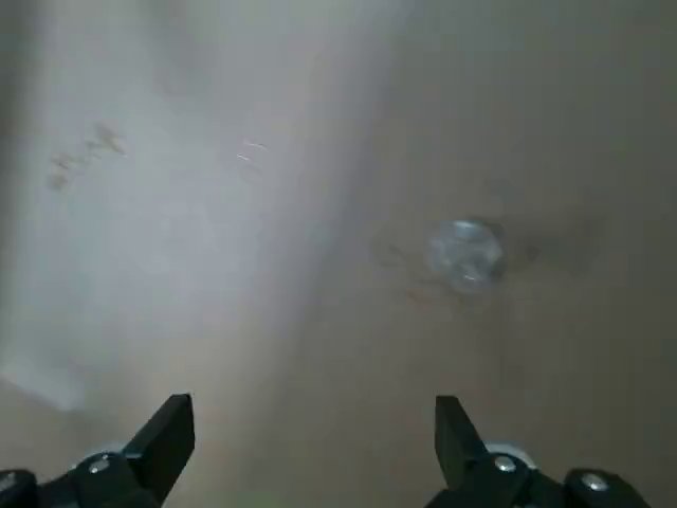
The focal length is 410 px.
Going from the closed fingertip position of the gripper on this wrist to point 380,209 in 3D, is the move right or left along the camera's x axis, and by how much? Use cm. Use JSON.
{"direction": "right", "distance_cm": 6.1}

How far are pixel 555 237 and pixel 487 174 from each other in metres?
0.111

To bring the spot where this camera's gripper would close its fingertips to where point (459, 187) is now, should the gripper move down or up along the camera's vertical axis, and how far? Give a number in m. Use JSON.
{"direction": "up", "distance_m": 0.139}

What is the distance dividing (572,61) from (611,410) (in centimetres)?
41.5

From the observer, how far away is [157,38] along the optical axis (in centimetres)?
58.4

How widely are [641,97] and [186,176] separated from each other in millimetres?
581

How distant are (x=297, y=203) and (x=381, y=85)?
188 mm

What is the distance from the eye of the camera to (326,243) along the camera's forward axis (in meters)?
0.563

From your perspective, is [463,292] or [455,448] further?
[463,292]

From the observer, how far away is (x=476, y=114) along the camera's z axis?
0.490 m

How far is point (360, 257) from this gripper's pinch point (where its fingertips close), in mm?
403

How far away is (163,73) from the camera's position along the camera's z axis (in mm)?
589

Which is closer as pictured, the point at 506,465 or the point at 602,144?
the point at 506,465

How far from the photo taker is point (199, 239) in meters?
0.614

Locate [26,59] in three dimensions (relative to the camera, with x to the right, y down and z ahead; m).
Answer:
(-0.497, -0.311, 0.647)

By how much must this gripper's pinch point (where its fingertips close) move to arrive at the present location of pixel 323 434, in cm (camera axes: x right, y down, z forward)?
(-1.7, 21.2, 45.3)

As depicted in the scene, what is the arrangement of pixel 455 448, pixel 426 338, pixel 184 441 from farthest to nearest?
pixel 426 338
pixel 184 441
pixel 455 448

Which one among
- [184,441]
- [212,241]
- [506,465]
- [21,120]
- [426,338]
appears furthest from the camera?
[21,120]

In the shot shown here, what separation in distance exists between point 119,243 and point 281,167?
1.005 ft

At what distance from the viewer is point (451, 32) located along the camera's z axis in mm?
484

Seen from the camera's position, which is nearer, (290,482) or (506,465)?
(506,465)

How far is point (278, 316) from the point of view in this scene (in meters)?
0.599

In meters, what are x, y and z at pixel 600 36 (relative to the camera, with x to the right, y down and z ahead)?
(0.285, -0.240, 0.446)

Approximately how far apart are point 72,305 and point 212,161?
0.369 m

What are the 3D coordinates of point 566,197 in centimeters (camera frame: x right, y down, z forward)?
(26.5, -6.8, 47.7)

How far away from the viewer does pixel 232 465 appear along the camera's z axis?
660 millimetres

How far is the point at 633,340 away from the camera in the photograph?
48.0 cm
